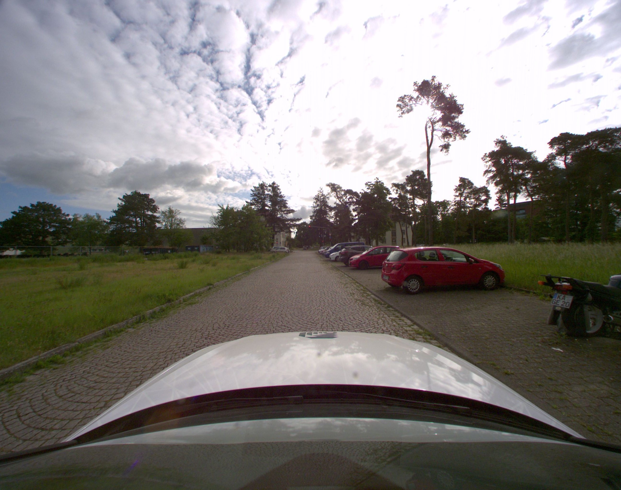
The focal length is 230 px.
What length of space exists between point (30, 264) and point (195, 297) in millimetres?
27229

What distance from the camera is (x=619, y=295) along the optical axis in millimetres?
3655

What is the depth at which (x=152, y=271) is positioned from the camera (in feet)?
50.8

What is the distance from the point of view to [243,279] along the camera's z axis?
38.2 ft

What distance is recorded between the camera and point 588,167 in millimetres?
35695

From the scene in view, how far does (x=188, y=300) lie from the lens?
7.52 meters

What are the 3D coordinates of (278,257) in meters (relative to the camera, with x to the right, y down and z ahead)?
(-5.14, 1.88, 32.62)

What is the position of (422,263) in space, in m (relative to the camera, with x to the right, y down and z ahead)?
(3.46, 0.64, 7.43)

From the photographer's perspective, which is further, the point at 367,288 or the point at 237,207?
the point at 237,207

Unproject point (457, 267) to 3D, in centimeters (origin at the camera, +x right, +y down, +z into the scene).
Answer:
(456, 75, 744)

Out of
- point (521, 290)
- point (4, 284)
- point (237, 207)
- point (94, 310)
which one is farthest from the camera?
point (237, 207)

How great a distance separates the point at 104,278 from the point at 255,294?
10672mm

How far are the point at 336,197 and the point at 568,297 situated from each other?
63.4 metres

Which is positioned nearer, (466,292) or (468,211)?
(466,292)

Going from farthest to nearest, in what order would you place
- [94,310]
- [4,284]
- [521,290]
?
1. [4,284]
2. [521,290]
3. [94,310]

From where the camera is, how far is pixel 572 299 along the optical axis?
351cm

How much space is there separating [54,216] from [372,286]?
10253 cm

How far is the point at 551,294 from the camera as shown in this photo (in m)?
3.64

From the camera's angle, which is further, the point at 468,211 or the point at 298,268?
the point at 468,211

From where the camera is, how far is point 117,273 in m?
14.6

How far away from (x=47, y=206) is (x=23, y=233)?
1261cm

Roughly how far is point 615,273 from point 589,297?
0.70 metres

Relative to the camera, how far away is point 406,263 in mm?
7432
